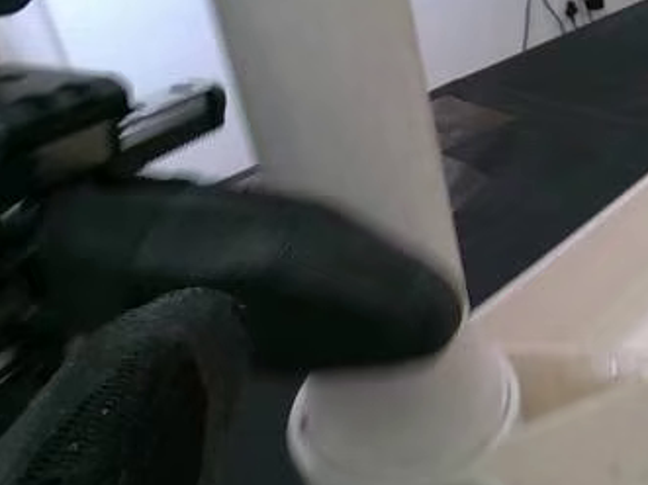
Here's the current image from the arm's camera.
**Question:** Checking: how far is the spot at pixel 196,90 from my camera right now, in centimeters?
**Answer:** 19.5 centimeters.

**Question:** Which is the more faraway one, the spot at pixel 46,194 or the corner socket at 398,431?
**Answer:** The corner socket at 398,431.

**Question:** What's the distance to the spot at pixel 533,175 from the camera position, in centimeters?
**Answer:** 36.4 centimeters.

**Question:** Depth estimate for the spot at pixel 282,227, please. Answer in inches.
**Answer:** 5.3 inches.

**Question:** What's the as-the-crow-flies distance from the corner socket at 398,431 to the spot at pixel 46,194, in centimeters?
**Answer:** 8.3 centimeters.

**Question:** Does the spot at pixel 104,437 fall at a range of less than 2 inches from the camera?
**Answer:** No.

